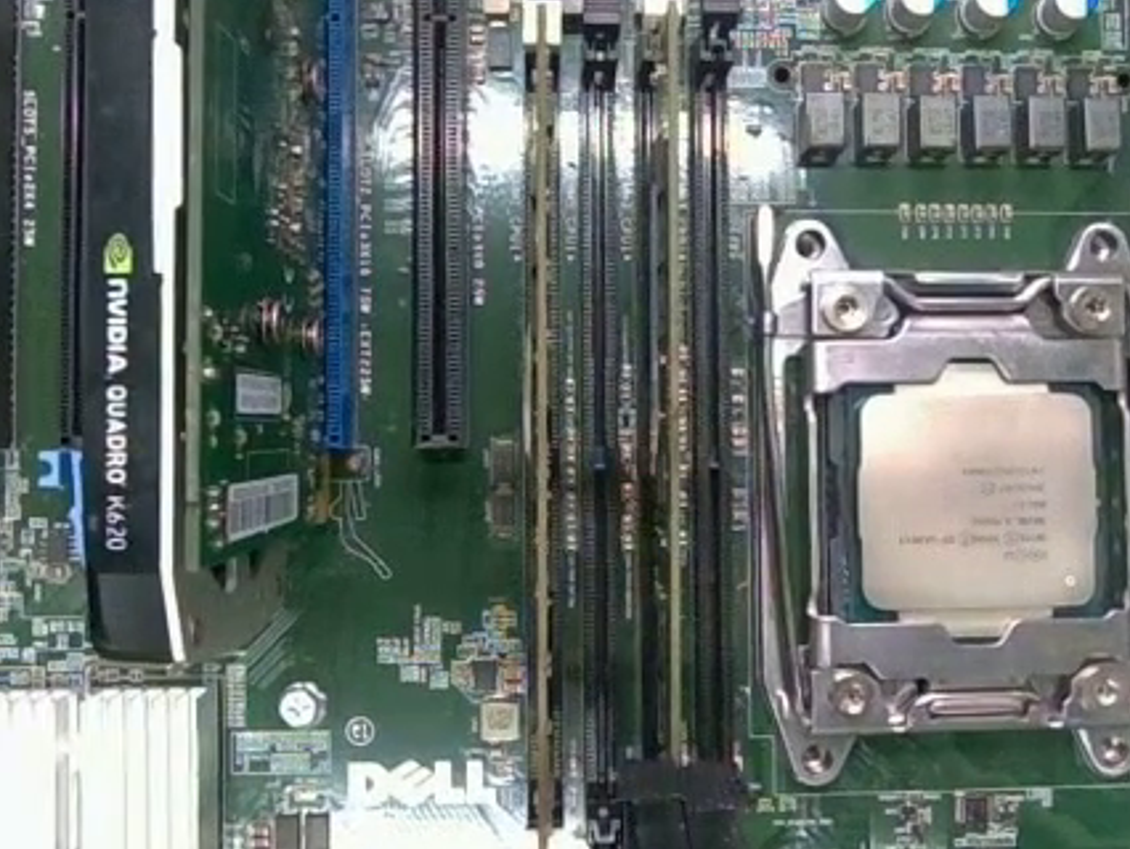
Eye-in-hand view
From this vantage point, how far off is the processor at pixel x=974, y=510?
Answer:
0.187 m
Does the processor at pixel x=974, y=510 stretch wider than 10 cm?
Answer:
no
